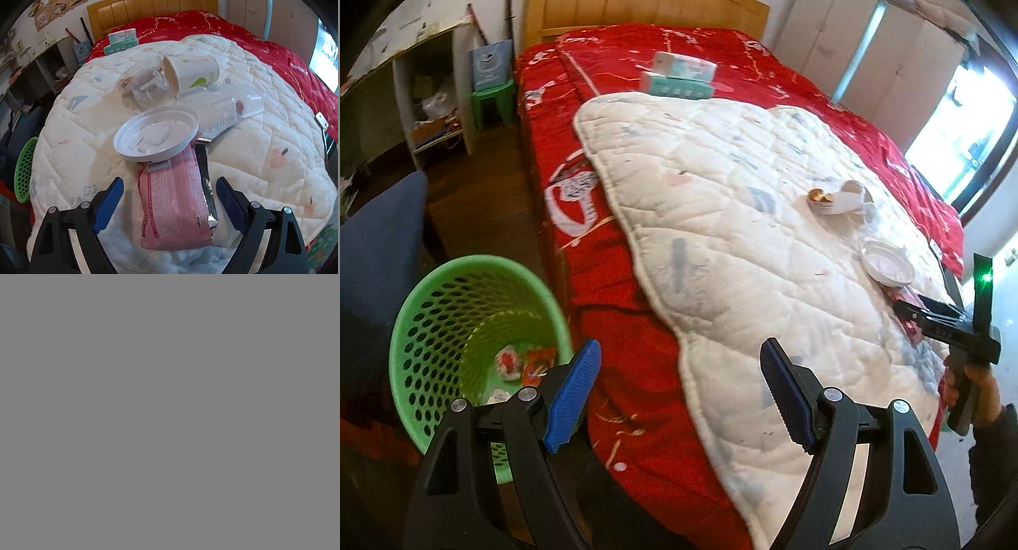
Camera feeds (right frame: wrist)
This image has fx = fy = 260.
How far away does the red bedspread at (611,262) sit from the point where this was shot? About 0.284 metres.
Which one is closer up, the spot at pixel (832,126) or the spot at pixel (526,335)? The spot at pixel (526,335).
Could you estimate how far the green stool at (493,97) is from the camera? Maybe 0.938 metres.
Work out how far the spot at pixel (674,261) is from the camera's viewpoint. Roughly 0.225 metres.
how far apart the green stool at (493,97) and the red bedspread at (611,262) roughly 1.547 metres
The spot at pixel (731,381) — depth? 0.182 metres from the camera.
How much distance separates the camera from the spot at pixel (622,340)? The camera is 0.246 metres from the spot at pixel (622,340).
